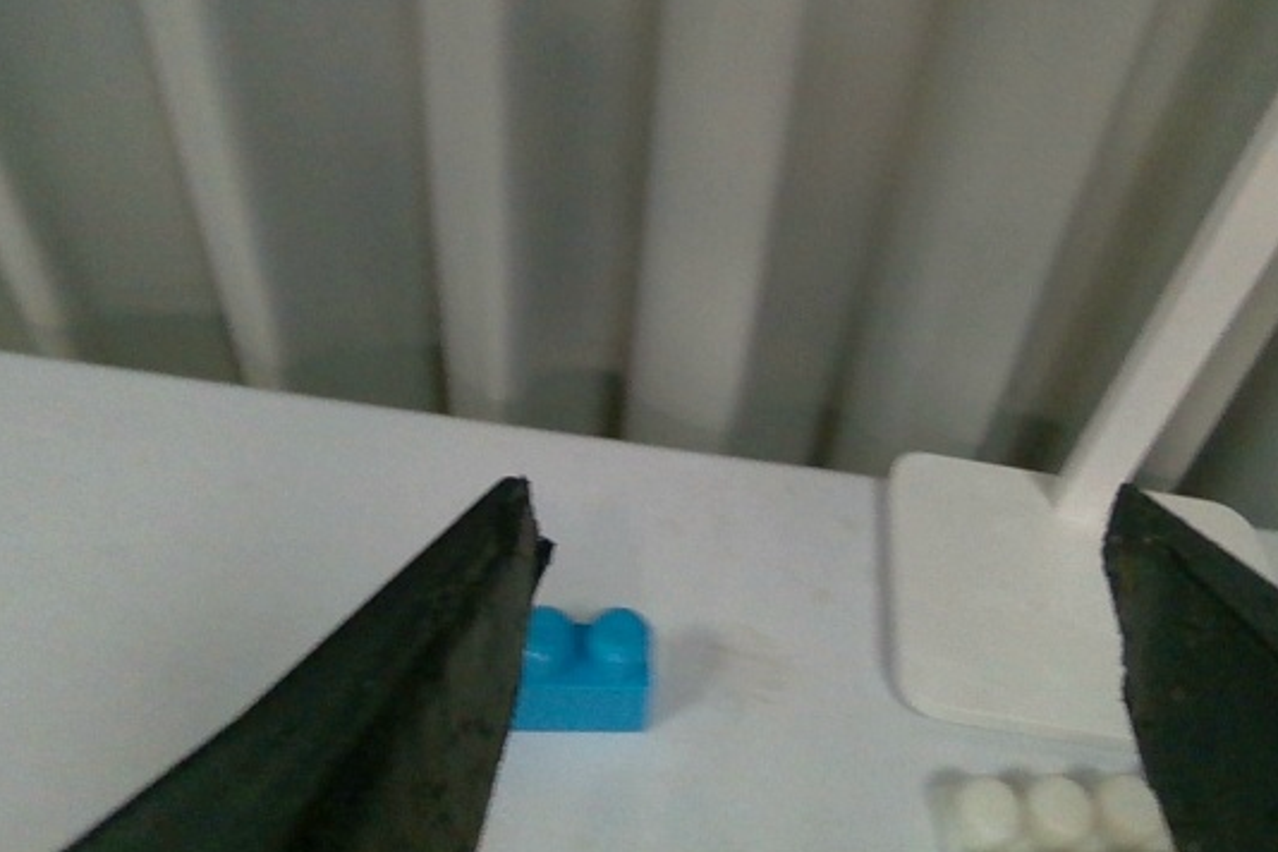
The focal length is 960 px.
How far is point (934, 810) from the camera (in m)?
0.427
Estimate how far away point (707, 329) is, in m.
0.581
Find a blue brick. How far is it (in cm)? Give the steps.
Location: (587, 671)
Edges: (582, 625), (582, 731)
Size in the image = 731 - 625 = 106 px
Actual size ~ 4.9 cm
Depth = focal length * actual size / size in the image = 960 * 4.9 / 106 = 44.4 cm
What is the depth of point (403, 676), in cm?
7.0
